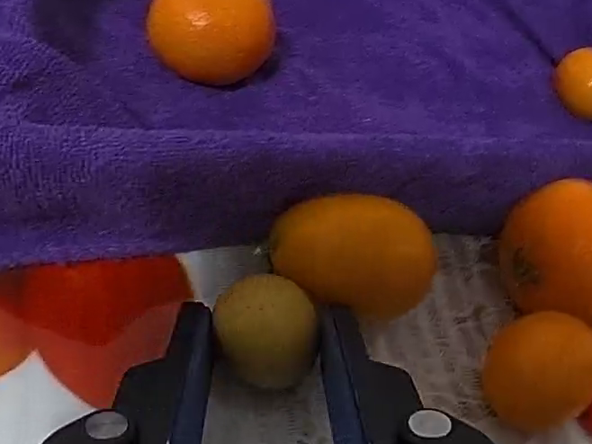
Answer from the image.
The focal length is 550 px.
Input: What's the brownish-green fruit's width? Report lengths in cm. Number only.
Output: 2.1
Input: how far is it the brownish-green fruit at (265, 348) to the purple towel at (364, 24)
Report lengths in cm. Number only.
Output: 16.2
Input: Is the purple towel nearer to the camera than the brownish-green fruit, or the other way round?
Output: brownish-green fruit
